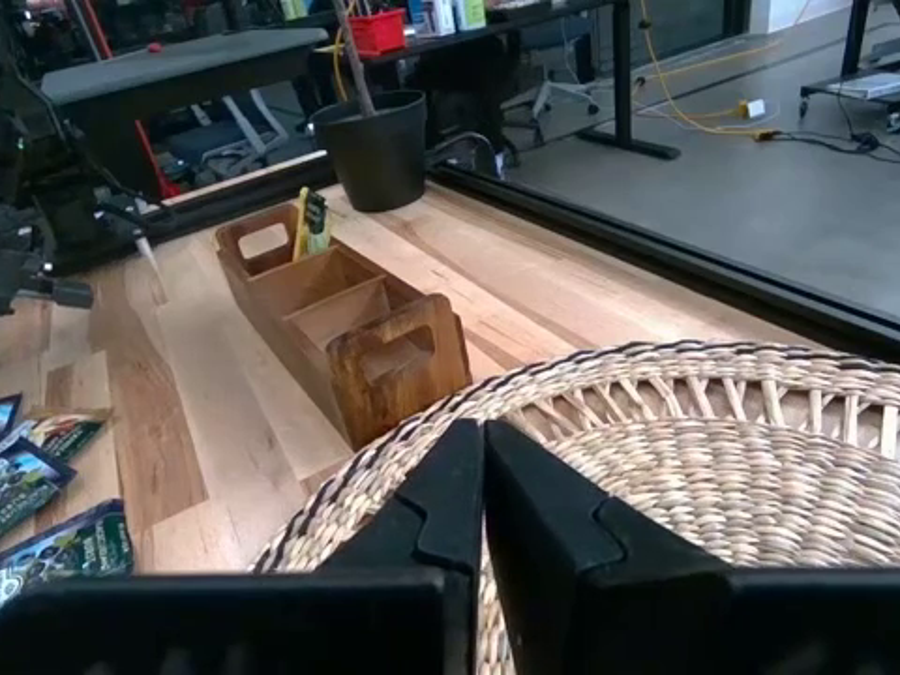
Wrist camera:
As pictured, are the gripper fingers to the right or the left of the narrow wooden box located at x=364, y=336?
right
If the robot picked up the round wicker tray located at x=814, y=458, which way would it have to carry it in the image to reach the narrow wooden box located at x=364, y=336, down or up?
up
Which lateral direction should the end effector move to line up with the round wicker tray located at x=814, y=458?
right
